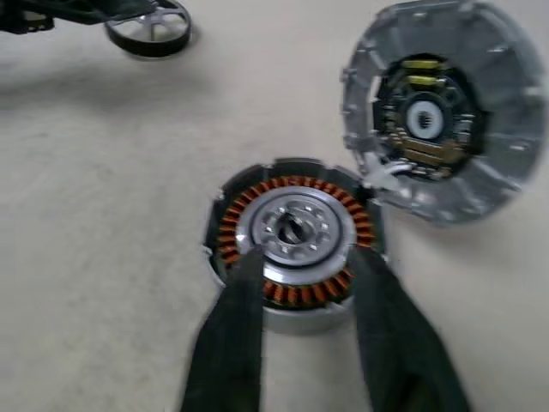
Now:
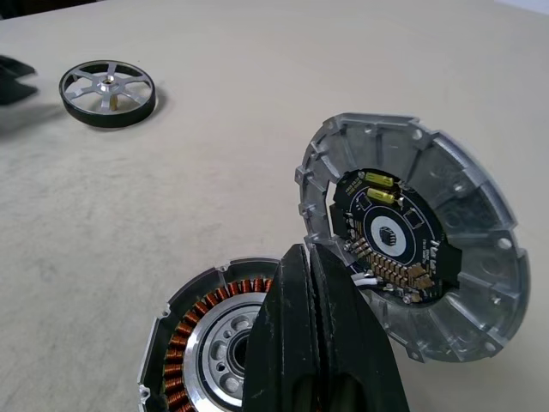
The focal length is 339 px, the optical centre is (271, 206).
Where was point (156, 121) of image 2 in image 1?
[192, 52]
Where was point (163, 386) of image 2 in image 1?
[222, 248]
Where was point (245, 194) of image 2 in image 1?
[281, 116]
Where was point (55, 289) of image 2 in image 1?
[115, 184]
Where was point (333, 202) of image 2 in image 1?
[375, 98]
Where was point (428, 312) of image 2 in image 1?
[455, 181]
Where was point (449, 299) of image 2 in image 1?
[475, 162]
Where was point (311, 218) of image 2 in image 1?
[352, 117]
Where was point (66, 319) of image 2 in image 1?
[128, 207]
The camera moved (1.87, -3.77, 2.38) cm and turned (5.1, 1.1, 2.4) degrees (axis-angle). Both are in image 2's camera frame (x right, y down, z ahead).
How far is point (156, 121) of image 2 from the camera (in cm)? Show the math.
In image 1: (192, 52)
Lens distortion: small
Corrected for the turn = (192, 52) rotated by (-5.1, -1.1, -2.4) degrees = (182, 90)
Disparity in y = 90 - 121 = -31 px
Pixels from centre = 90 - 206 = -116 px
Depth = (focal length * move down - pixels from centre * move ahead) / disparity = (339 * (-3.77) - (-116) * 2.38) / (-31) = (-1278.03 - (-276.08)) / (-31) = -1001.95 / (-31) = 32.3 cm
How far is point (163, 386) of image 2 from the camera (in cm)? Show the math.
In image 1: (222, 248)
Lens distortion: small
Corrected for the turn = (222, 248) rotated by (-5.1, -1.1, -2.4) degrees = (217, 281)
Disparity in y = 281 - 386 = -105 px
Pixels from centre = 281 - 206 = 75 px
Depth = (focal length * move down - pixels from centre * move ahead) / disparity = (339 * (-3.77) - 75 * 2.38) / (-105) = (-1278.03 - 178.5) / (-105) = -1456.53 / (-105) = 13.9 cm
